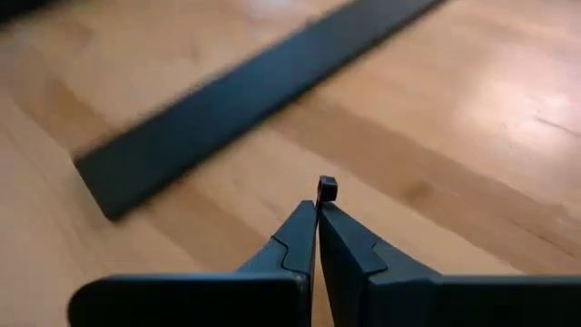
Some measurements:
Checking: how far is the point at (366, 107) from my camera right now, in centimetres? 20.3
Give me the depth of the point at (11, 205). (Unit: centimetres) 16.6
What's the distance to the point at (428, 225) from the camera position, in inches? 6.1
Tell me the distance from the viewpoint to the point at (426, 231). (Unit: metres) 0.155
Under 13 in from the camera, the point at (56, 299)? Yep
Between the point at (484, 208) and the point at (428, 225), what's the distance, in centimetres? 3.5
